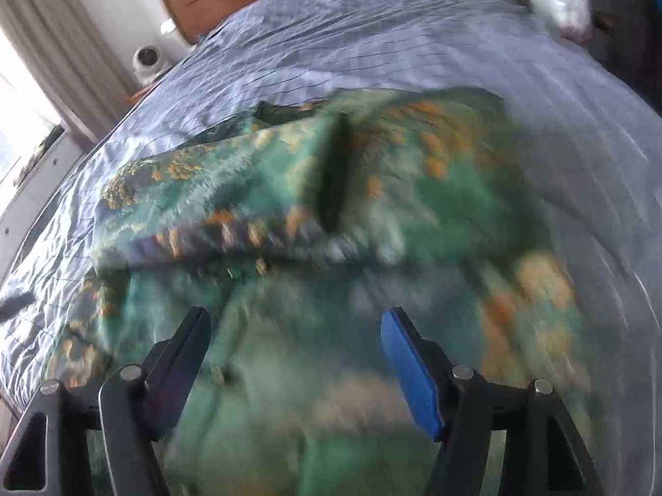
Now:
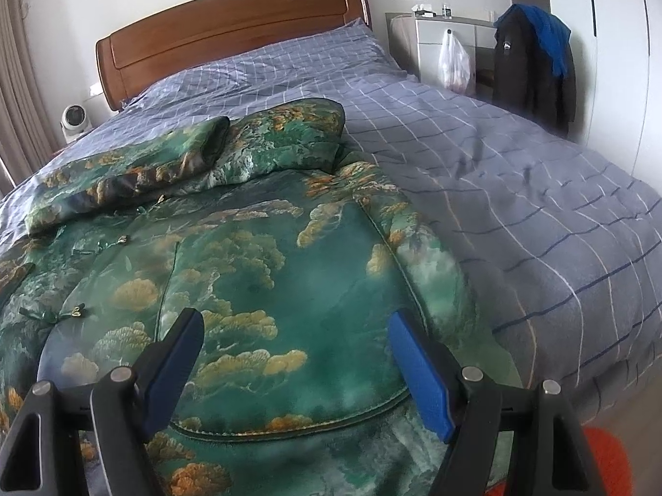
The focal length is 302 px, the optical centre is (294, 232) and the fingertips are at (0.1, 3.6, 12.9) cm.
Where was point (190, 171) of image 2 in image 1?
[302, 239]
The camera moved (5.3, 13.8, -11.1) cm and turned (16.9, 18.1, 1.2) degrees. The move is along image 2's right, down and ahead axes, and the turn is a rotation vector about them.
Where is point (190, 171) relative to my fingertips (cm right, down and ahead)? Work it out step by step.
In image 1: (302, 239)
Lens distortion: small
Corrected for the turn = (302, 239) rotated by (-16.9, -18.1, -1.2) degrees = (202, 336)
Parallax in y = 336 - 171 = 165 px
Pixels from centre = 336 - 232 = 104 px
Depth = (focal length × move down - pixels from centre × move ahead) / parallax = (302 × 13.8 - 104 × (-11.1)) / 165 = (4167.6 - (-1154.4)) / 165 = 5322 / 165 = 32.3 cm
Right of the camera ≈ -11.7 cm
Down from the camera ≈ -6.9 cm
From the fingertips = (right, down, depth) - fingertips = (-11.7, -6.9, 32.3) - (0.1, 3.6, 12.9) = (-11.8, -10.5, 19.4) cm
If I closed now, would that point be between the fingertips? no
